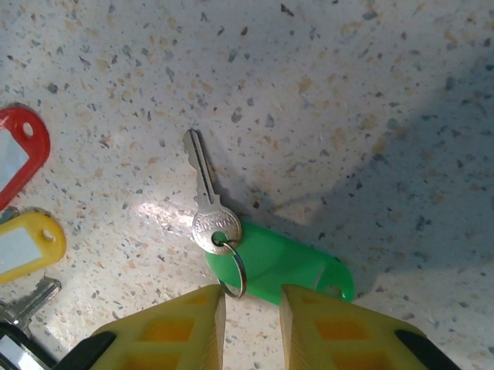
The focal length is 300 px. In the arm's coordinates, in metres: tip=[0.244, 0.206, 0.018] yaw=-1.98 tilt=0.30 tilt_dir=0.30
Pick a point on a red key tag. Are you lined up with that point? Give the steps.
Red key tag: at (25, 139)
Where the gripper would land: (255, 290)
Offset right in the image ≈ -0.081 m
Offset up in the image ≈ 0.050 m
Image right, in the arm's axes = (cos(yaw), sin(yaw)) = (cos(-1.98), sin(-1.98)) = (-0.398, -0.917)
Image up, in the arm's axes = (-sin(yaw), cos(yaw)) = (0.917, -0.398)
Move = offset right × image right + offset up × image up = -0.081 × (-0.398, -0.917) + 0.050 × (0.917, -0.398) = (0.078, 0.054) m
Target = tip + move = (0.244, 0.206) + (0.078, 0.054) = (0.322, 0.260) m
Length of the move = √(0.078² + 0.054²) = 0.095 m
Lined up (within 0.02 m)? 0.095 ≥ 0.02, so no
